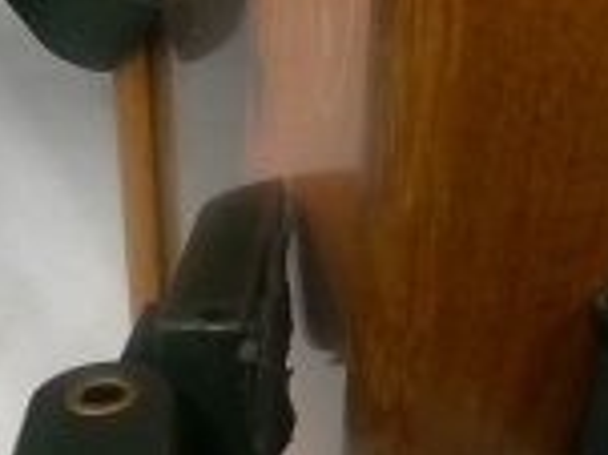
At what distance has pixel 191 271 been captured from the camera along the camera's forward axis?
8.2 centimetres

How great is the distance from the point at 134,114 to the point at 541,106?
0.405 feet

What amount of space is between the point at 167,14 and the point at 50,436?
10.5 centimetres

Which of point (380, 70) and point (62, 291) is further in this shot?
point (62, 291)

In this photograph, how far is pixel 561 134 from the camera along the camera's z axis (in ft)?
0.21

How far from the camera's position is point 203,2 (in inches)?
4.76

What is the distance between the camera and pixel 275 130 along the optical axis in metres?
0.09

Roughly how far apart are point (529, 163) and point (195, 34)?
7.7cm

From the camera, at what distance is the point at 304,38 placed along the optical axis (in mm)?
83

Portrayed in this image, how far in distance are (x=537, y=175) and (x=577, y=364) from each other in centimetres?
2.2

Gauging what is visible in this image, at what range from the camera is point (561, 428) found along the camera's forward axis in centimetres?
8.3

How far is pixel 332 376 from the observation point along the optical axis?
86 millimetres

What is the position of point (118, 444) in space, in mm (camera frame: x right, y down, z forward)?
(-13, 16, 64)

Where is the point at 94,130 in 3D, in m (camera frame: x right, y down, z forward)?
(-0.067, -0.031, 0.283)

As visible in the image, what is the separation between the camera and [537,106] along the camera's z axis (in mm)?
64

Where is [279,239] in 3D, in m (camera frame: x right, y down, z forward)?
(-0.002, 0.001, 0.090)

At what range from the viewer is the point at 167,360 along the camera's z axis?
7.4 centimetres

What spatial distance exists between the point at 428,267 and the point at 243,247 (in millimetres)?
23

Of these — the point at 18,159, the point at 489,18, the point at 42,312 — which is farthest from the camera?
the point at 18,159

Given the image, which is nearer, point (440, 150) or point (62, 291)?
point (440, 150)

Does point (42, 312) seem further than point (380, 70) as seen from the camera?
Yes

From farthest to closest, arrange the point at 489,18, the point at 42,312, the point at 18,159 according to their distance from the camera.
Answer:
the point at 18,159 > the point at 42,312 > the point at 489,18
